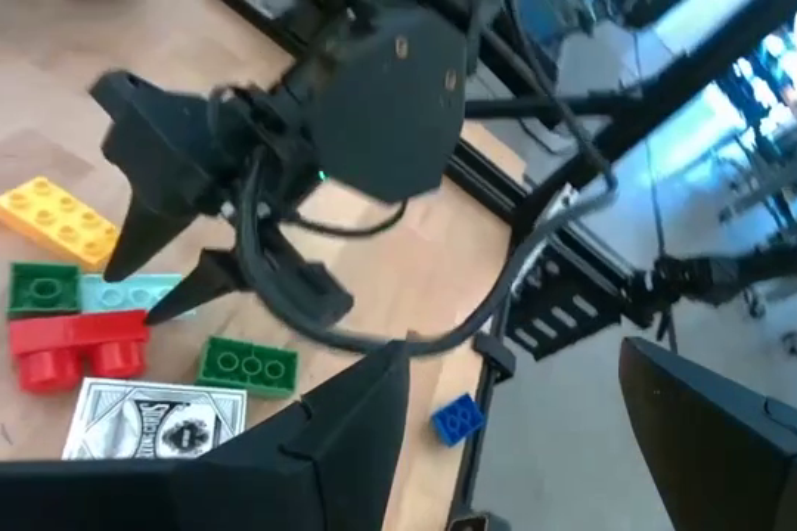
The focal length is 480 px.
Q: For the small yellow brick @ 40,211, the stationary target, which direction must the blue brick @ 456,419 be moved horizontally in the image?
A: left
Q: Horizontal direction for moving the blue brick @ 456,419 to the green two-stud brick @ 43,282? (left/right)
A: left
Q: If a person carried the blue brick @ 456,419 to the green two-stud brick @ 43,282, would they be moving it farther from the camera or closer to the camera?
A: closer
Q: Image-space vertical direction needed to move the blue brick @ 456,419 onto the small yellow brick @ 40,211: up or down?
A: up
Q: In the image, is the green two-stud brick @ 43,282 up or down from the blue brick @ 456,419?
A: up
